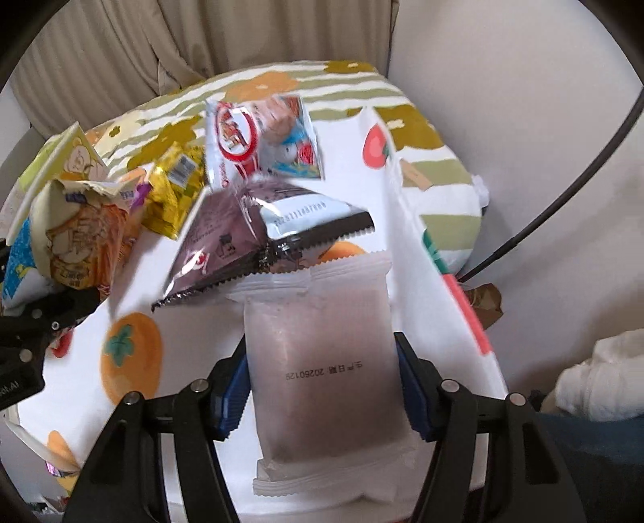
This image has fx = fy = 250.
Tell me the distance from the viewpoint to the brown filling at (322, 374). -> Its depth is about 8.7 cm.
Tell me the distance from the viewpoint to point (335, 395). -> Its depth is about 8.5 cm.
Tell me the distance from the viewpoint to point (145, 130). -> Its depth is about 67.3 cm.
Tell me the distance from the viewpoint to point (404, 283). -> Its depth is about 16.6 cm.
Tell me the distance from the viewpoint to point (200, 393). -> Its depth is about 6.9 cm.
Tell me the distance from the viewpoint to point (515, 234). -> Its depth is about 52.3 cm.
